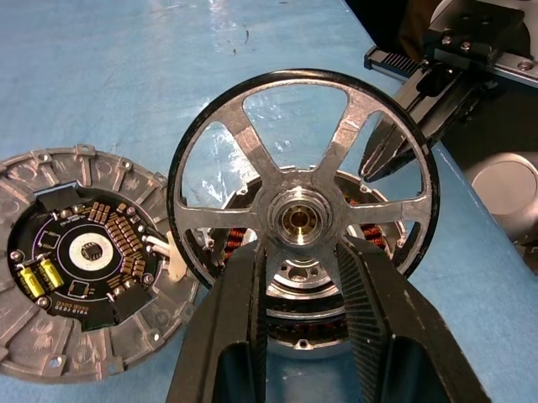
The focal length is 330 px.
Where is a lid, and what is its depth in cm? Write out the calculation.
Location: (80, 261)
Endpoints: (98, 151), (98, 379)
Apparent size = 379 - 151 = 228 px
Physical size: about 9.1 cm
Distance = focal length * physical size / apparent size = 330 * 9.1 / 228 = 13.2 cm
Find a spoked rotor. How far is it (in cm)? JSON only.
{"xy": [301, 220], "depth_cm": 9.7}
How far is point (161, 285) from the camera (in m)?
0.14
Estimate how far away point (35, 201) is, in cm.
12.4
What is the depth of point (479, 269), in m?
0.18
